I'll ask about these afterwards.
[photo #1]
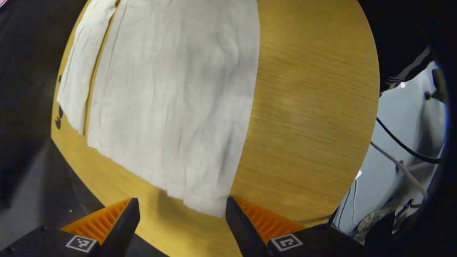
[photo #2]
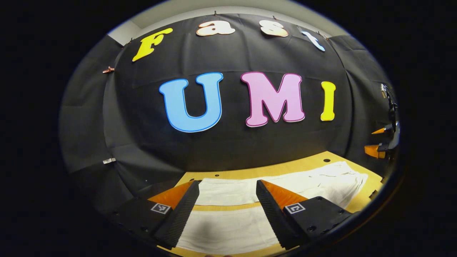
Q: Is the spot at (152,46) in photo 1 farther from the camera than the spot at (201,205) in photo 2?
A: no
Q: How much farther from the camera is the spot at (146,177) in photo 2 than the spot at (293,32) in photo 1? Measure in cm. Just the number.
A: 44.7
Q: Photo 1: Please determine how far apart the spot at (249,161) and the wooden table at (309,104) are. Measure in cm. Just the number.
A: 7.0
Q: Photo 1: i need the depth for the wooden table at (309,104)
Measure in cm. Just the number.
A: 12.6
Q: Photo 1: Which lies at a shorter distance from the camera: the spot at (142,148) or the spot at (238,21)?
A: spot at (238,21)
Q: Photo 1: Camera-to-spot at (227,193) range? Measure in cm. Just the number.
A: 15.2
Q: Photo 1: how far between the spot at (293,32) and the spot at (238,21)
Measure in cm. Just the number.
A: 5.6
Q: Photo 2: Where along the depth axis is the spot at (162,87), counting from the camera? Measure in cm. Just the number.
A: 48.7
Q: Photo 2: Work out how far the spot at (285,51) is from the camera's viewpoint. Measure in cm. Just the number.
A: 45.4
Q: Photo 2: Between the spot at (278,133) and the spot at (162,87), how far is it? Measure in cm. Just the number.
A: 68.2
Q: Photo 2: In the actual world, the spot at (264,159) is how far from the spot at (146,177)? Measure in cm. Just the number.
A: 79.6
